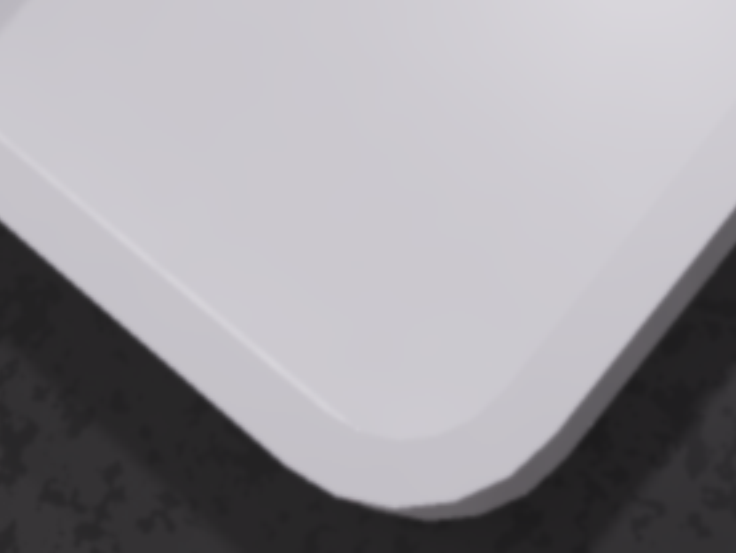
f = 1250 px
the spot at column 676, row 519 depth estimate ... 0.158m.
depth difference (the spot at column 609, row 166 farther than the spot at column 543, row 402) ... 0.027m.
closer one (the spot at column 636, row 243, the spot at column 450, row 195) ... The spot at column 636, row 243.
